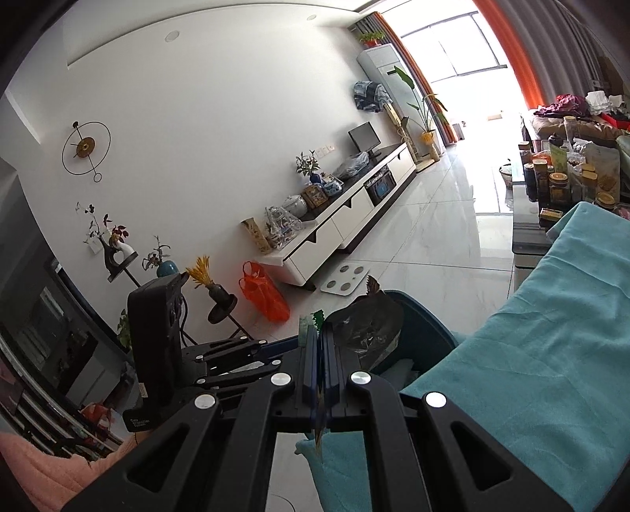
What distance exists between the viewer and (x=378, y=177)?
2044mm

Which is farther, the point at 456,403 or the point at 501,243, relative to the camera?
the point at 501,243

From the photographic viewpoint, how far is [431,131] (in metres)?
2.459

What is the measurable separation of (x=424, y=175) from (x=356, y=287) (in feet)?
5.793

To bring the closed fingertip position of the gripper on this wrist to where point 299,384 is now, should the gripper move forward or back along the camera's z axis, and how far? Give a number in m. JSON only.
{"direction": "back", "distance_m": 0.048}

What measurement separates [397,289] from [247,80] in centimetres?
210.3

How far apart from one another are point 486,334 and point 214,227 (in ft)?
5.714

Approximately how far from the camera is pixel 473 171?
6.286ft

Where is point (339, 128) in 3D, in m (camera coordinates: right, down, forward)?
(0.238, -1.526, 2.237)

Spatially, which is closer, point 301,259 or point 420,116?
point 301,259

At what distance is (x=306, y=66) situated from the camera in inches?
74.87

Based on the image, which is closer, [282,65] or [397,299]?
[397,299]

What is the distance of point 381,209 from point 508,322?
210.9 cm

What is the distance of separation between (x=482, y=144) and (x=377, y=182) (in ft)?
5.981

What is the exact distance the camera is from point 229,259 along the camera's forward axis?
1705mm

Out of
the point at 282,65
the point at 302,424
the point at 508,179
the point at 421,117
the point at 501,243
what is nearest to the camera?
the point at 302,424

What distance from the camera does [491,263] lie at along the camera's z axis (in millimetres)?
1067

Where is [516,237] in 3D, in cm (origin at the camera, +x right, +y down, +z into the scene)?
(64.8, -11.3, 58.1)

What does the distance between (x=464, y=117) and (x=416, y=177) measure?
174.4 centimetres

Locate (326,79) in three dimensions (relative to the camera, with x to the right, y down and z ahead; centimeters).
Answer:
(10.6, -216.0, 207.7)

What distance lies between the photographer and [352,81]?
2312 mm

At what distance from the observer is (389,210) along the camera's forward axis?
216.3 cm

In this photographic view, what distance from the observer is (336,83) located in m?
2.163

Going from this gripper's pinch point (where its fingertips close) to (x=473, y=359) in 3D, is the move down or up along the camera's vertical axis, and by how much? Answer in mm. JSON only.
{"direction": "down", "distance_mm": 32}

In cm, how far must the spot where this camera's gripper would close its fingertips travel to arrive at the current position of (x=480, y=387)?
12.7

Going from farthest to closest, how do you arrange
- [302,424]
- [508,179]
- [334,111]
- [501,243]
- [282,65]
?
[334,111], [282,65], [508,179], [501,243], [302,424]

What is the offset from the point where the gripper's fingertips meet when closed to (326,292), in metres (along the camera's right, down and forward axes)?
(0.062, 0.098, 1.543)
